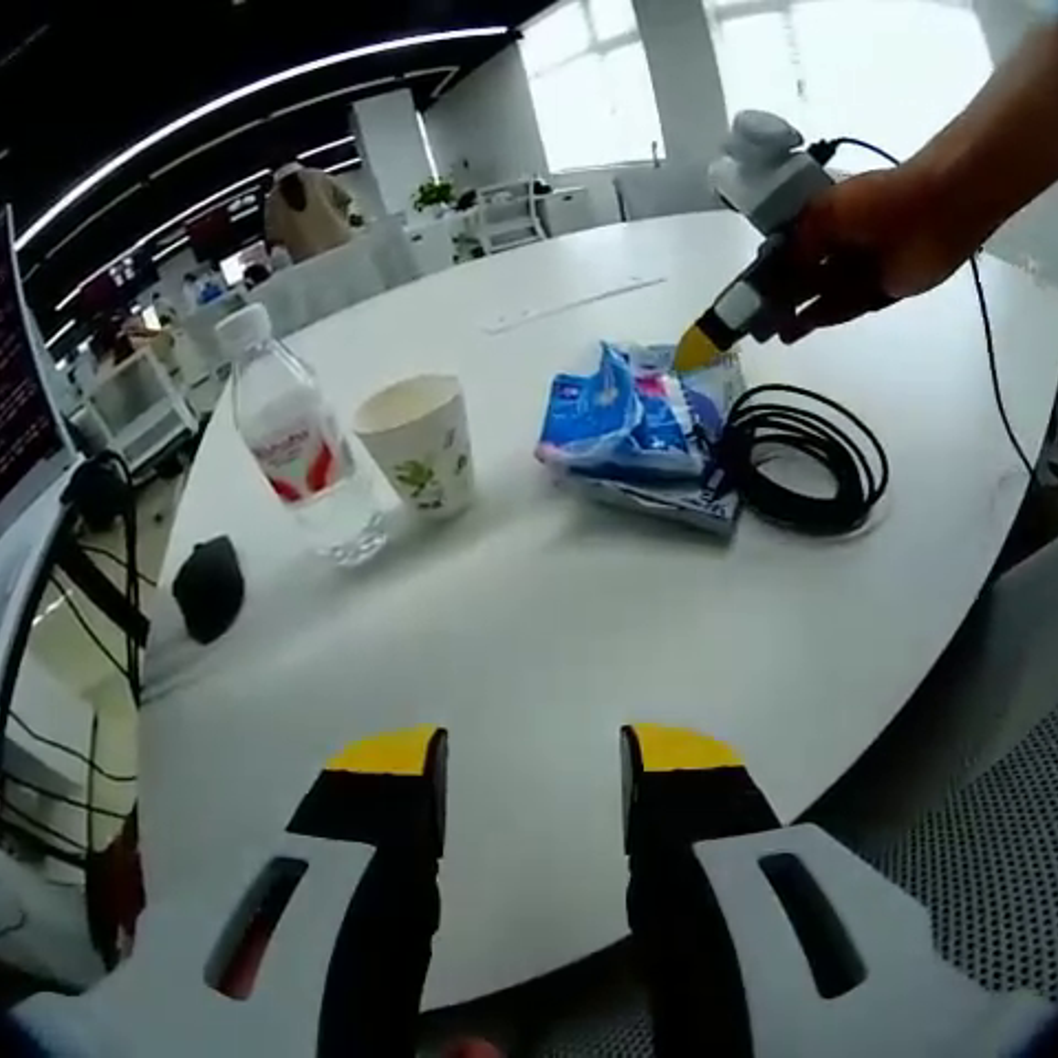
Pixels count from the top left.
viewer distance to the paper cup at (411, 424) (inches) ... 9.9
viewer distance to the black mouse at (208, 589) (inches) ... 10.8
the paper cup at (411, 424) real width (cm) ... 6.1
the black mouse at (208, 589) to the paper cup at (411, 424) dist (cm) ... 19.6
